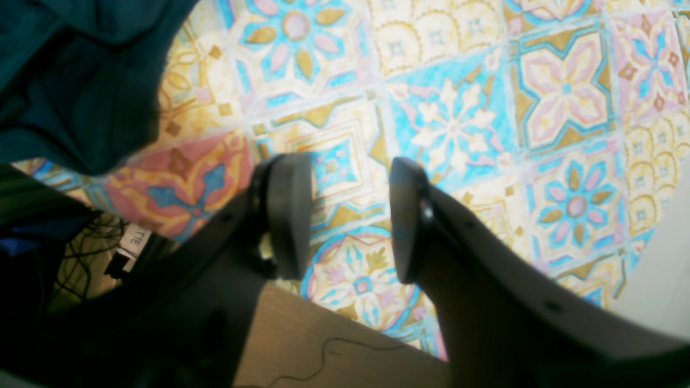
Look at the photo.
Q1. Could you estimate how far the spot at (551,295) is from the camera in inches? A rough figure will do. Don't use digits.
A1. Two inches

Q2. Could you estimate how far the spot at (75,185) is from the camera in inches? A rough figure will do. Don't use digits.
A2. Seven inches

Q3. Could you estimate how far the bare patterned cloth at (458,108) is from the camera in inches? A rough figure will do. Don't use digits.
A3. Eight inches

Q4. Could you estimate how far the spot at (264,149) is from the camera in inches? A rough figure will do. Don't use digits.
A4. Seven inches

Q5. Could you estimate how far the spot at (309,287) is from the camera in inches? A rough figure will do. Don't use digits.
A5. Eight inches

Q6. Could you estimate how far the spot at (325,231) is from the camera in inches? A rough figure will do. Don't use digits.
A6. Eight inches

